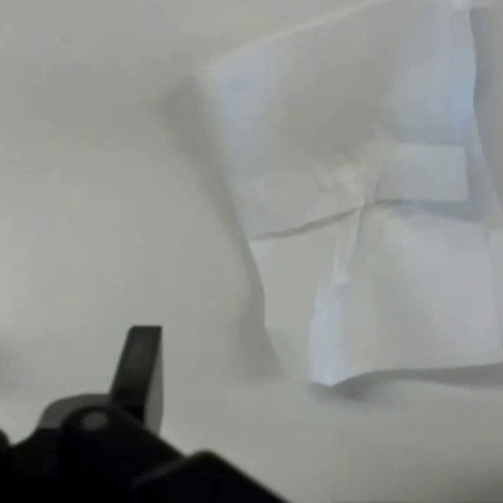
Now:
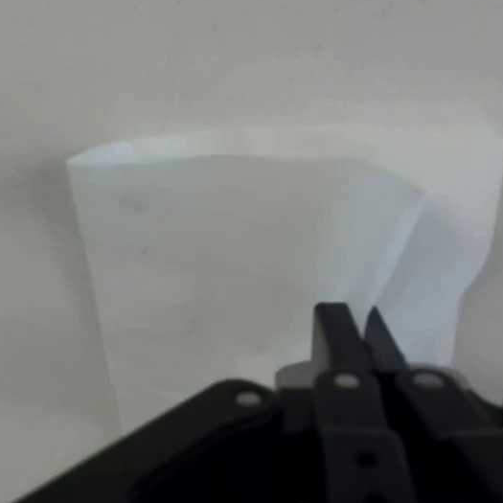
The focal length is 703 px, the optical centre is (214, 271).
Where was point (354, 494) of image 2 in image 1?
on the gripper
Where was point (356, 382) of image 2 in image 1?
on the gripper
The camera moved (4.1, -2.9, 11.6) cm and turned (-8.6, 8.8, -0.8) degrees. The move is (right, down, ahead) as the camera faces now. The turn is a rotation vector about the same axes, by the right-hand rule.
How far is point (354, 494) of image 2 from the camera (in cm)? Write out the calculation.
Same point in image 1: it moves with the camera, so can't triangulate
Estimated depth ≈ 9.0 cm
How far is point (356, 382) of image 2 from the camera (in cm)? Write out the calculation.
Same point in image 1: it moves with the camera, so can't triangulate
Estimated depth ≈ 12.7 cm
